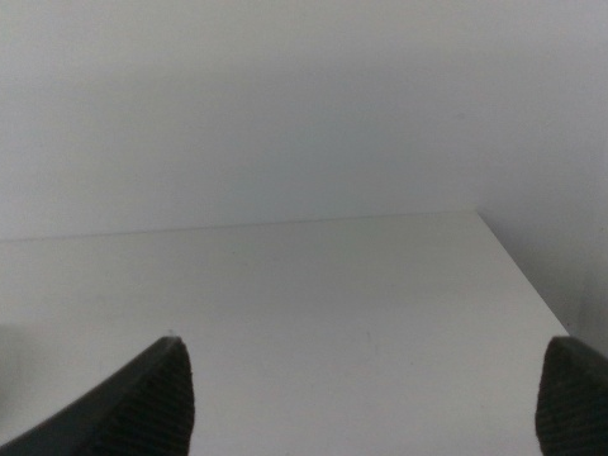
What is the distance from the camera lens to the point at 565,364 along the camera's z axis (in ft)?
0.34

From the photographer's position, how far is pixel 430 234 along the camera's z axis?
61.5 cm

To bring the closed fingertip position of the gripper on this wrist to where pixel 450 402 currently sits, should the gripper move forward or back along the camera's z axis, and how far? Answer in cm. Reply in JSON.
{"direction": "forward", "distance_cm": 25.7}

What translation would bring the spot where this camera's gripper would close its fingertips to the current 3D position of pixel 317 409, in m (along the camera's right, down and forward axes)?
(-0.003, 0.086, 0.256)

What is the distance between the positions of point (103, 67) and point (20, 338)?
0.27 m

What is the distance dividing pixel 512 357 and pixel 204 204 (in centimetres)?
37.5

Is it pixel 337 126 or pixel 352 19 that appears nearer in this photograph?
pixel 352 19

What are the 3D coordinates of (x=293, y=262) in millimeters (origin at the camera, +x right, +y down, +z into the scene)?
(-11, 35, 573)

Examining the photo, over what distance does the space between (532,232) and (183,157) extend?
41.9cm

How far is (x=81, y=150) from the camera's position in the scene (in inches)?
24.32

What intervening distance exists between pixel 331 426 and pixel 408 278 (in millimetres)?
204

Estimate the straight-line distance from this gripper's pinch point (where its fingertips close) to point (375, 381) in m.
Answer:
0.29

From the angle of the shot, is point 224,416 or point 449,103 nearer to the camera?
point 224,416

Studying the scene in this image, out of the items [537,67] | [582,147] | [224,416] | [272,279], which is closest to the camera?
[224,416]

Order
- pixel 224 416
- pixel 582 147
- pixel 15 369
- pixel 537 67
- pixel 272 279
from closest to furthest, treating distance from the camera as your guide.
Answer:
pixel 224 416 < pixel 15 369 < pixel 272 279 < pixel 537 67 < pixel 582 147

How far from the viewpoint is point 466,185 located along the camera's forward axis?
654 millimetres

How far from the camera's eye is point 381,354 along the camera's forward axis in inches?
16.81

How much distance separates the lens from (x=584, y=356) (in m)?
0.10

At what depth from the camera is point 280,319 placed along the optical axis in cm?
47.9

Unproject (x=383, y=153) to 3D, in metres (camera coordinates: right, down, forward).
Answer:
(0.088, -0.082, 0.633)

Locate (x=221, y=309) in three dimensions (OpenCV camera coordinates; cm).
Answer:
(-7.2, 7.1, 50.0)

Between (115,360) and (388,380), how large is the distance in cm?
20.5

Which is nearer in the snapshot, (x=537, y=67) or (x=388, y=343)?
(x=388, y=343)

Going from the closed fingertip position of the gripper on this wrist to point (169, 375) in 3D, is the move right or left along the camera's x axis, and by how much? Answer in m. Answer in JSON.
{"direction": "left", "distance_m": 0.037}

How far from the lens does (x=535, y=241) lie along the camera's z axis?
688 mm

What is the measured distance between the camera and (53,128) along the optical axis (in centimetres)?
60.6

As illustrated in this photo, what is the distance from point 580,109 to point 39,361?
0.58m
